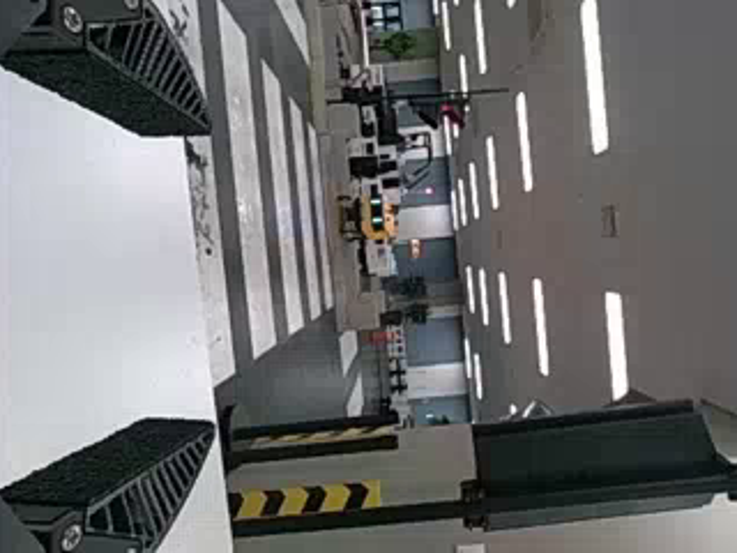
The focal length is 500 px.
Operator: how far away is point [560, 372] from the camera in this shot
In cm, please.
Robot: 565.6
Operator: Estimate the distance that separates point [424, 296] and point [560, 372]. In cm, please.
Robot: 433.3
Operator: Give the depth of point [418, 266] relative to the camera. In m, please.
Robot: 9.818
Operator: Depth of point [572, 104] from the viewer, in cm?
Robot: 464.1
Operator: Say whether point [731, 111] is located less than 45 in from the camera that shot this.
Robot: no
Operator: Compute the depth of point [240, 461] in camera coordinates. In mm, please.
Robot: 2283
